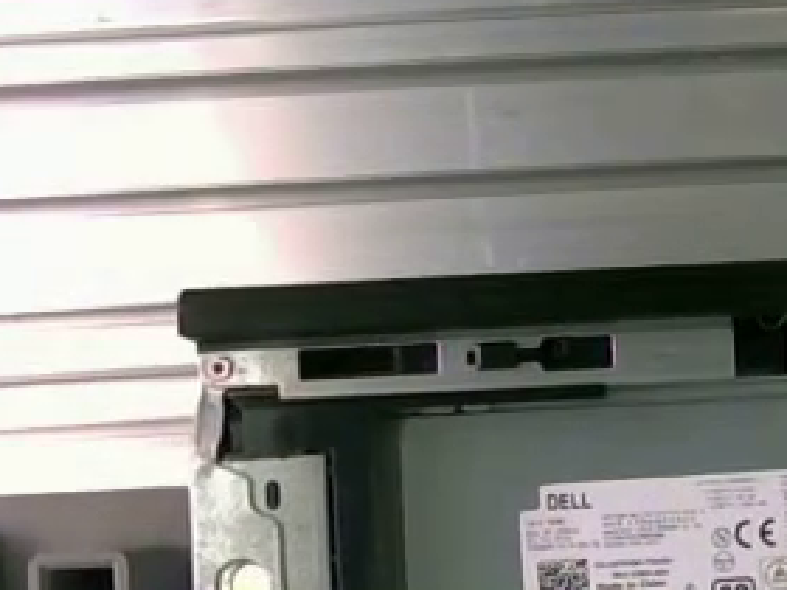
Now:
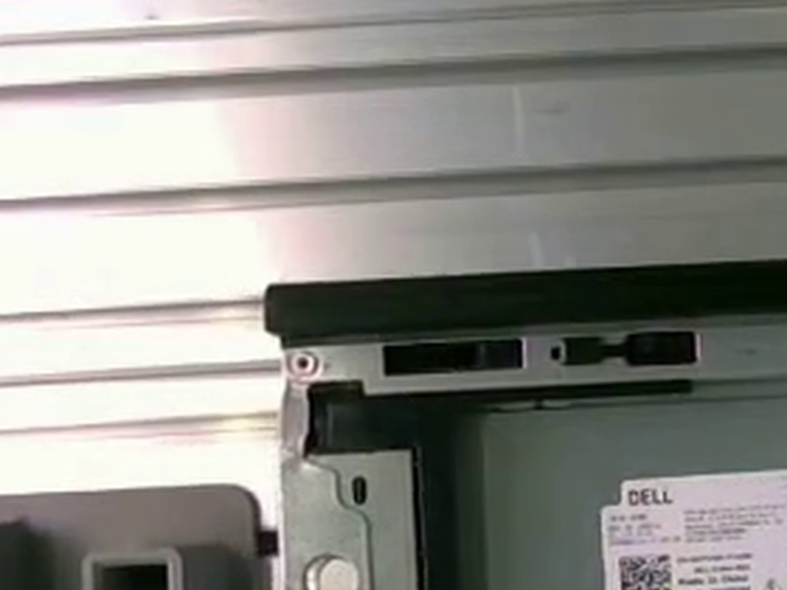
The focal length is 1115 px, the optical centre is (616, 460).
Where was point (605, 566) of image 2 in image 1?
[523, 570]
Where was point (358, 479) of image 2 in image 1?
[271, 483]
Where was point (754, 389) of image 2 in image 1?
[673, 393]
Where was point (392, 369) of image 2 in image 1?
[307, 374]
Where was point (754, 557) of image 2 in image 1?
[673, 562]
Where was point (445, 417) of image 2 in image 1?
[363, 421]
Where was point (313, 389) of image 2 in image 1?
[228, 393]
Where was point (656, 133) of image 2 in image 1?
[609, 135]
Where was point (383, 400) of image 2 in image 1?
[298, 404]
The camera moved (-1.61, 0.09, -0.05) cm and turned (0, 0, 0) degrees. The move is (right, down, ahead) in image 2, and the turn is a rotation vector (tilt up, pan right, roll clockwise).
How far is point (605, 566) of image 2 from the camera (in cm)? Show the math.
Same point in image 1: (523, 570)
Lens distortion: small
With the camera's turn undone = (523, 570) rotated by (0, 0, 0) degrees = (523, 570)
Shift in x = 523 − 605 = -82 px
Pixels from centre = 523 − 616 = -93 px
Depth = (focal length × move right − pixels from centre × move ahead) ÷ shift = (1115 × (-1.61) − (-93) × (-0.05)) ÷ (-82) = (-1795.15 − 4.65) ÷ (-82) = -1799.8 ÷ (-82) = 21.9 cm
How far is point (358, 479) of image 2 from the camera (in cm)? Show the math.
Same point in image 1: (271, 483)
Lens distortion: small
With the camera's turn undone = (271, 483) rotated by (0, 0, 0) degrees = (271, 483)
Shift in x = 271 − 358 = -87 px
Pixels from centre = 271 − 616 = -345 px
Depth = (focal length × move right − pixels from centre × move ahead) ÷ shift = (1115 × (-1.61) − (-345) × (-0.05)) ÷ (-87) = (-1795.15 − 17.25) ÷ (-87) = -1812.4 ÷ (-87) = 20.8 cm
